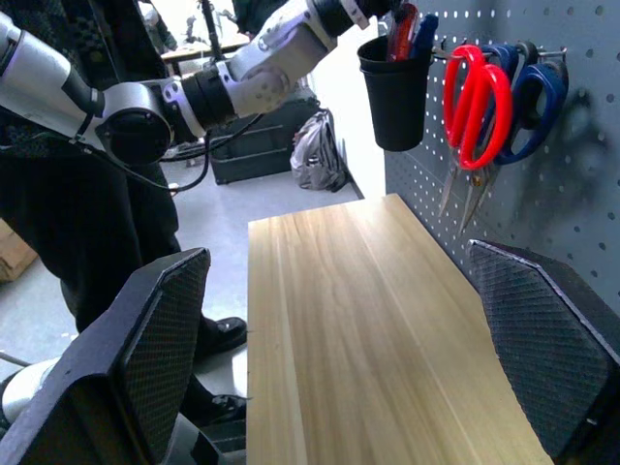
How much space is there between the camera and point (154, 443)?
68 millimetres

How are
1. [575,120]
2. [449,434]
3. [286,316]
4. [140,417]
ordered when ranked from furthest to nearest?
[286,316] → [449,434] → [575,120] → [140,417]

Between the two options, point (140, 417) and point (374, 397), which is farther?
point (374, 397)

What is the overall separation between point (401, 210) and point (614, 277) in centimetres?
40.7

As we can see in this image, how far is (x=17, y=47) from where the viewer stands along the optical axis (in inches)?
11.75

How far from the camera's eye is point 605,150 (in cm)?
24.6

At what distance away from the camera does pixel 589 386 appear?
0.062 meters

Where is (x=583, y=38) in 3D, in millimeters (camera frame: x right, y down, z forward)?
(178, -122, 241)

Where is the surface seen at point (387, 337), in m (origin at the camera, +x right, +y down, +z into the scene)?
(0.093, 0.120, 0.429)

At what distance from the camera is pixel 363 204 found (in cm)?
70.8

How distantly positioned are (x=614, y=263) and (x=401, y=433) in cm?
21.5

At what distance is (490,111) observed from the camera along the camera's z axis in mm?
286

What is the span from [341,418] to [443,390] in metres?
0.100

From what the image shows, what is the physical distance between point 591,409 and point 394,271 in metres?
0.471

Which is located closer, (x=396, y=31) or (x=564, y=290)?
(x=564, y=290)

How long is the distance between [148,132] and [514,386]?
0.358 m

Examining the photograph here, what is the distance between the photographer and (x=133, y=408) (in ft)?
0.200

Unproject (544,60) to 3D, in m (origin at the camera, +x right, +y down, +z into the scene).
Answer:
(0.171, -0.121, 0.269)

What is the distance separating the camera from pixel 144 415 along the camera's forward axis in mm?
64

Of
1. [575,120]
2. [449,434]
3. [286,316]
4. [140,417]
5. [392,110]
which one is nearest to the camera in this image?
[140,417]

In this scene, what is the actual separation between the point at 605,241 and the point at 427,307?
218 millimetres

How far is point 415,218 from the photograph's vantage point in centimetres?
63.9

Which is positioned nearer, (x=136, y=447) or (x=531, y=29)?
(x=136, y=447)
